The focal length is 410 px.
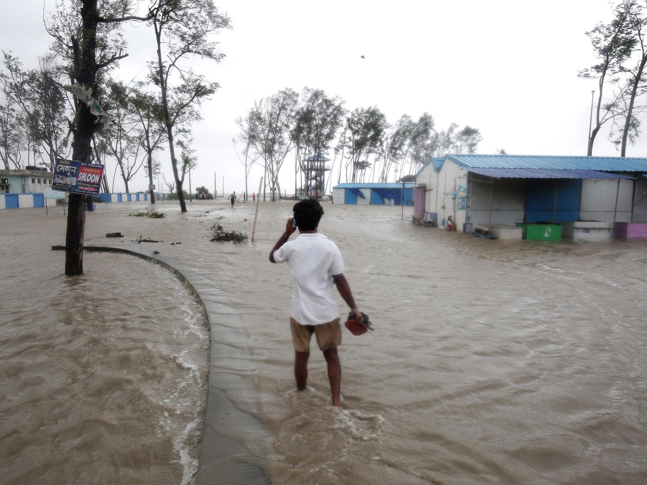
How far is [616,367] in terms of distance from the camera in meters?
3.98

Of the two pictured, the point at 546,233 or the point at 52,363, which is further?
the point at 546,233

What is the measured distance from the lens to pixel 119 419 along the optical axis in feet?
9.30

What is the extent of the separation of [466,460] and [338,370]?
1.01 metres

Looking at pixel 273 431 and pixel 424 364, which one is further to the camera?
pixel 424 364

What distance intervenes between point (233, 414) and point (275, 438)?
0.38 m

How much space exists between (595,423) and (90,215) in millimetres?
25947

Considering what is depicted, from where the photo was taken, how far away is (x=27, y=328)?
454cm

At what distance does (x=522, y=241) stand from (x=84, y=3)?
14.4 metres

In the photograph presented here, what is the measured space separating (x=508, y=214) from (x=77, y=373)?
1782 cm

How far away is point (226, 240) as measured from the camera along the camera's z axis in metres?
12.7

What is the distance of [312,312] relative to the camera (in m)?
2.89

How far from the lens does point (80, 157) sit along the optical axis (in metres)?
6.67

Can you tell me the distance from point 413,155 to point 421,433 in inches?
2838

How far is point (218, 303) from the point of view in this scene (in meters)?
5.54

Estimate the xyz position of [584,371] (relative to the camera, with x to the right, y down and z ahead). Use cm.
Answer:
(248, 123, 385)

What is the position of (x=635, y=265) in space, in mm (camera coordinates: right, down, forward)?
(7778, 566, 10136)

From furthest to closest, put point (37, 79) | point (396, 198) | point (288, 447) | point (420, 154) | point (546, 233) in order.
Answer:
point (420, 154) > point (396, 198) > point (37, 79) > point (546, 233) > point (288, 447)

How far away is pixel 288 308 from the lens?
18.6 ft

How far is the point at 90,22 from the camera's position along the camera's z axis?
267 inches

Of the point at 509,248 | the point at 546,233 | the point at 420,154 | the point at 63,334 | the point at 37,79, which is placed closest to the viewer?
the point at 63,334

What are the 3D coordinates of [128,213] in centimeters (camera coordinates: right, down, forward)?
(-1254, -190, 2599)

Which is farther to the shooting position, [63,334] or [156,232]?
[156,232]
